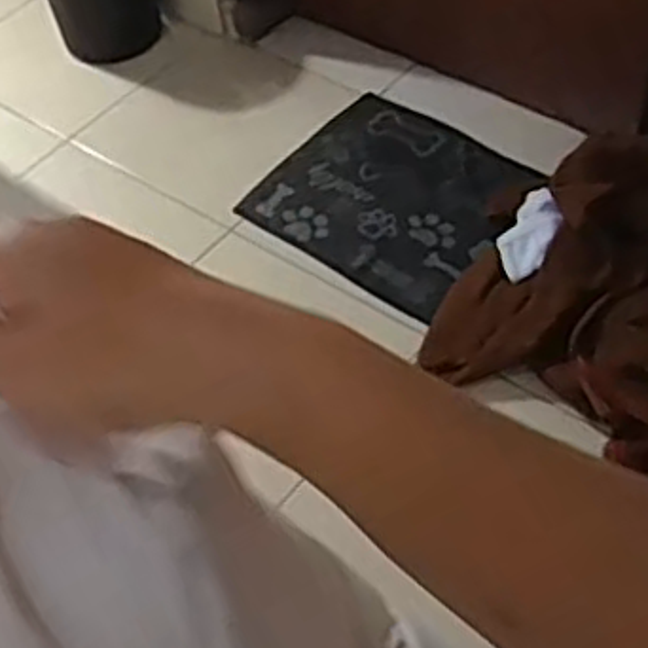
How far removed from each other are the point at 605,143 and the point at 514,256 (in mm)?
197

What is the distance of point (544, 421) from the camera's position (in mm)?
1417

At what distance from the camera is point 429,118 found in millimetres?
1791

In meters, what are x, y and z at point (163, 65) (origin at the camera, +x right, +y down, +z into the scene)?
(-0.294, -0.476, 1.976)

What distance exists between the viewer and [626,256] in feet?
4.58

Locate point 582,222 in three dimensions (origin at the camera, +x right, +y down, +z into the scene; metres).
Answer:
(0.345, -0.135, 1.417)

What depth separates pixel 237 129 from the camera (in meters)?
1.85

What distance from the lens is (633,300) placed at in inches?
54.33

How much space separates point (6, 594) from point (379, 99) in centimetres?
159.4

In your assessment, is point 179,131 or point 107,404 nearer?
point 107,404

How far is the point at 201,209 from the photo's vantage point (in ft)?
5.66

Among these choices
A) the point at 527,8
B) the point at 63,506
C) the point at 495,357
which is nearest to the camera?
the point at 63,506

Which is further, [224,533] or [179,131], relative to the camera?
[179,131]

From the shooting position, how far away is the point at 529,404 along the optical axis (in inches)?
55.91

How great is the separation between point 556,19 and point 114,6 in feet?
2.66

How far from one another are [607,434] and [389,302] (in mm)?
383

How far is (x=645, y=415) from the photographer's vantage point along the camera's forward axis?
4.367 ft

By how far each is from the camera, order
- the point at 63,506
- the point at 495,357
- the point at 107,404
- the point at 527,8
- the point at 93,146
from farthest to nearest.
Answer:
the point at 93,146 > the point at 527,8 > the point at 495,357 > the point at 63,506 > the point at 107,404

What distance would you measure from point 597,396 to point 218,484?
3.579 feet

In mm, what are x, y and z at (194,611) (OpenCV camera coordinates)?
(-40, 88, 329)

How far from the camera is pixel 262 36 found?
6.526 feet

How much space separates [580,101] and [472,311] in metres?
0.41

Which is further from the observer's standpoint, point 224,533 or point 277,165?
point 277,165
